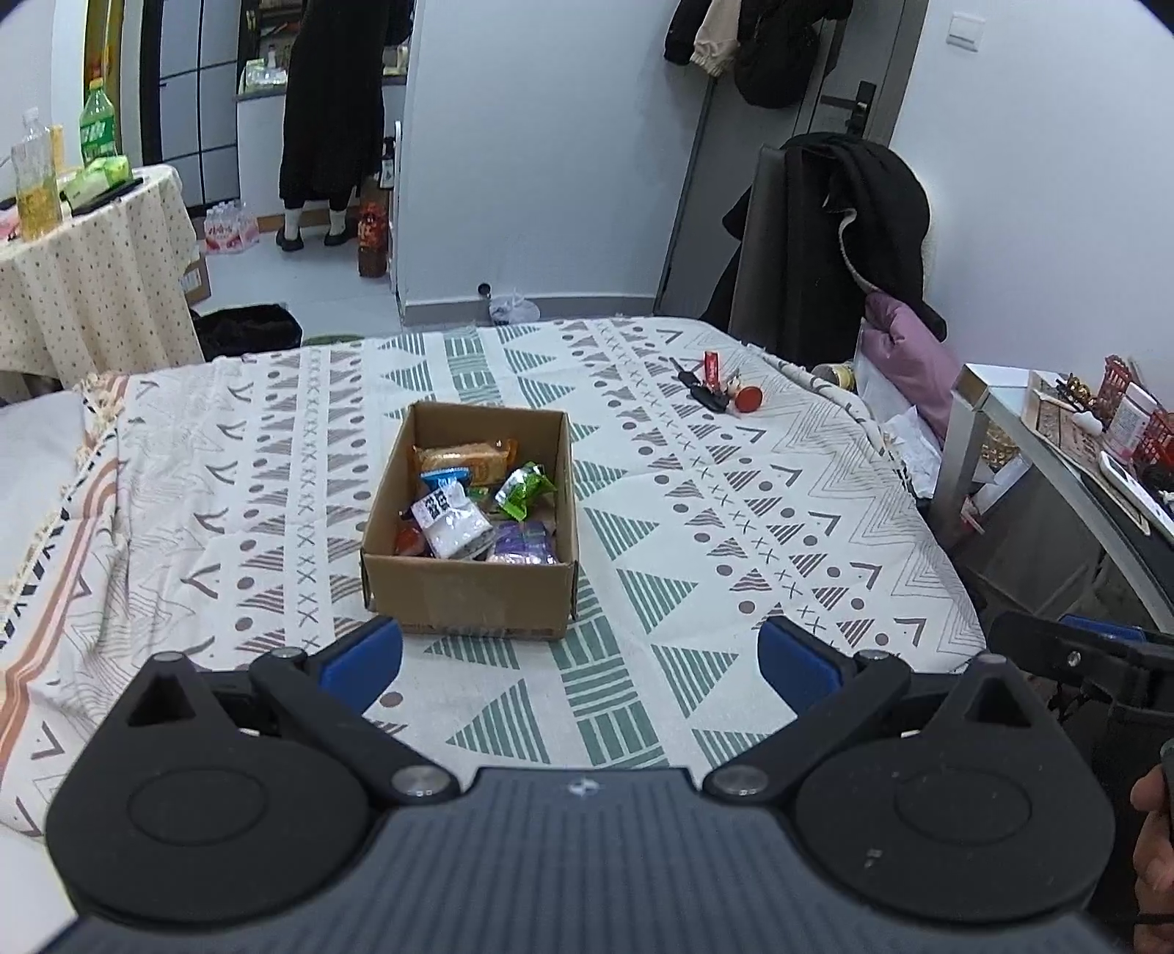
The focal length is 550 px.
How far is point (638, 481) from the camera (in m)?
0.598
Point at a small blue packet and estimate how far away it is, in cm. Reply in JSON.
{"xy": [445, 478], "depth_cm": 48.2}
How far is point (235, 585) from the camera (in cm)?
41.5
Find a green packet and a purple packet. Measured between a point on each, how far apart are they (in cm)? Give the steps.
Green packet: pixel (525, 489), depth ≈ 49.5 cm
Purple packet: pixel (523, 543), depth ≈ 40.9 cm
Gap across the image ≈ 4.1 cm
Depth gap = 49.5 − 40.9 = 8.6 cm
Distance = √(gap across the image² + depth gap²) = √(4.1² + 8.6²) = 9.5 cm
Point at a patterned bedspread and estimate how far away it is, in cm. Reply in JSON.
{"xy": [734, 529], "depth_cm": 56.4}
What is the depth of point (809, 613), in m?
0.489
